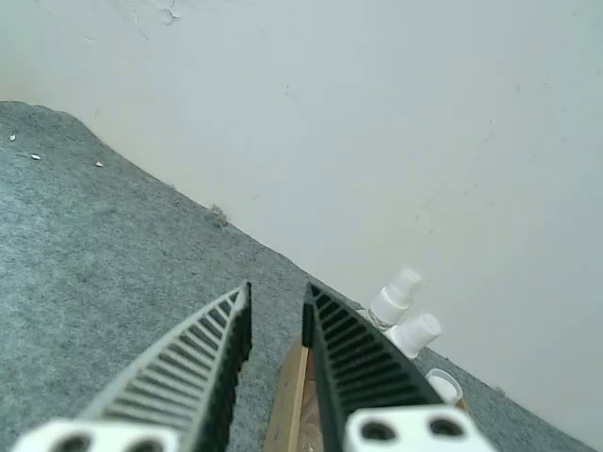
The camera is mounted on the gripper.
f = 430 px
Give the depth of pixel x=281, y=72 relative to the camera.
approx. 0.498 m

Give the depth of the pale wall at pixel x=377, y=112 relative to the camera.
approx. 0.485 m

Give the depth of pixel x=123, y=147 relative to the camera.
approx. 0.600 m

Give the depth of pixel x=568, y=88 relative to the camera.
approx. 0.417 m

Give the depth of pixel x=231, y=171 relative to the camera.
approx. 0.573 m

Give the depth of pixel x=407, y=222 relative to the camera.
approx. 0.531 m

